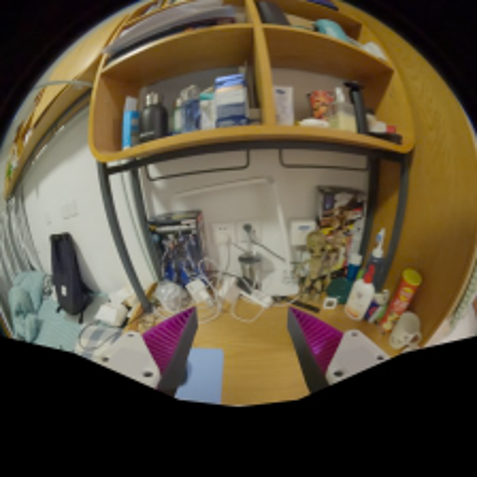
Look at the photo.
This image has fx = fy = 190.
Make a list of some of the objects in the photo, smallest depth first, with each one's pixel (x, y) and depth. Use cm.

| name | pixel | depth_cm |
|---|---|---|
| black bottle | [154, 118] | 31.4 |
| blue notebook | [205, 367] | 41.5 |
| white bottle | [360, 297] | 45.0 |
| white power strip | [256, 297] | 61.9 |

